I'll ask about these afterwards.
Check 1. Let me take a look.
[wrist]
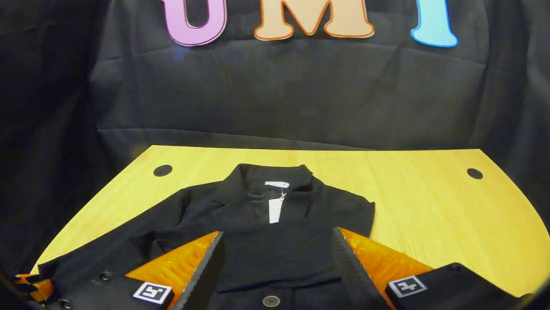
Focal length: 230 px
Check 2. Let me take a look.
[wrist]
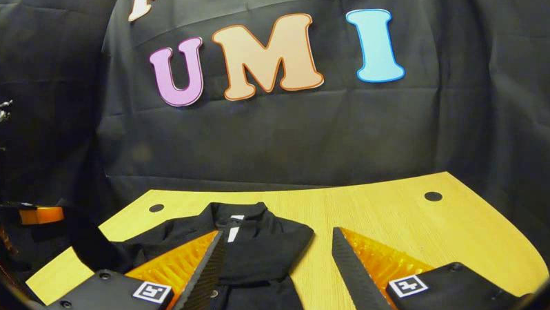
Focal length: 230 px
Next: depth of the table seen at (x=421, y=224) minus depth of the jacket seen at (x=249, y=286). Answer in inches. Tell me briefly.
By about 3.4 inches.
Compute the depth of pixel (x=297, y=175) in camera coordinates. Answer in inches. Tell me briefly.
Close to 33.1 inches.
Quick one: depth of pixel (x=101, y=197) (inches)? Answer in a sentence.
The depth is 38.6 inches.
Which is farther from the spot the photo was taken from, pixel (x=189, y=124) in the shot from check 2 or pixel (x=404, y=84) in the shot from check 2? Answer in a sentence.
I think pixel (x=189, y=124) in the shot from check 2.
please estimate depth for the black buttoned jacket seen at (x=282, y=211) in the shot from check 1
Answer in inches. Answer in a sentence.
It's 16.0 inches away.
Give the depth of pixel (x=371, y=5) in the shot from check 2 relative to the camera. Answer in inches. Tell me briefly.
Depth: 22.8 inches.
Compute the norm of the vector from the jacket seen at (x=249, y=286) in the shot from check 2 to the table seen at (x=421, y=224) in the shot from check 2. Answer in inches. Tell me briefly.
Approximately 15.7 inches.
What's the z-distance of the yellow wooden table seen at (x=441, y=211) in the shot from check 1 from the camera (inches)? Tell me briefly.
Close to 14.2 inches.
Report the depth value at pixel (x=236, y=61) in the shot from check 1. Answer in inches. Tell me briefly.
Depth: 26.4 inches.
